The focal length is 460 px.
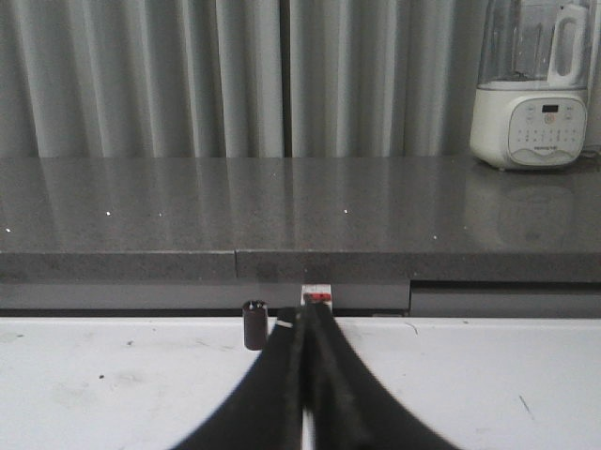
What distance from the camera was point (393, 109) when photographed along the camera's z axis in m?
1.20

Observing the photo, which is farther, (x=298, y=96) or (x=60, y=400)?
(x=298, y=96)

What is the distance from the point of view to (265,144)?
4.044 ft

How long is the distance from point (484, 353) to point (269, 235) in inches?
12.08

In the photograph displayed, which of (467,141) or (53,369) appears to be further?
(467,141)

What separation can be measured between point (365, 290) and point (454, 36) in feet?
2.69

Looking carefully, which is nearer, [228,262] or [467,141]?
[228,262]

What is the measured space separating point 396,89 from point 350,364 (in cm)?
117.9

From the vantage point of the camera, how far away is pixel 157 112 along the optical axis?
1.21 meters

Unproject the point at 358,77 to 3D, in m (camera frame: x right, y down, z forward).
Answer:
(0.155, -0.351, 1.188)

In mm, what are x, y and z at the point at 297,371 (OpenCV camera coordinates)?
(0, 28, 82)

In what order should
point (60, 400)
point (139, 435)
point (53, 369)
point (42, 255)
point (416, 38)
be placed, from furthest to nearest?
point (416, 38) → point (42, 255) → point (53, 369) → point (60, 400) → point (139, 435)

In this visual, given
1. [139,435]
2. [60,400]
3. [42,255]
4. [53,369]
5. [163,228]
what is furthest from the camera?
[163,228]

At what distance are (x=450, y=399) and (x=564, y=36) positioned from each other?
31.92 inches

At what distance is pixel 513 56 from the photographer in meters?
1.00

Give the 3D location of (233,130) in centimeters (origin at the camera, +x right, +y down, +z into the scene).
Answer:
(-17.0, -22.0, 122.2)

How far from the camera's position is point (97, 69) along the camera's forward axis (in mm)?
1180

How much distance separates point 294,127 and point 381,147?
0.24 m

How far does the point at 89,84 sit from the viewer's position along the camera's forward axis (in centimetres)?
121.3

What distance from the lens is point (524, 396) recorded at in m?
0.47

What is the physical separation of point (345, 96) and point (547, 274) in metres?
0.73

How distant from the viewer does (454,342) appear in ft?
1.82

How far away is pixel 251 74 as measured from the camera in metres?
1.20
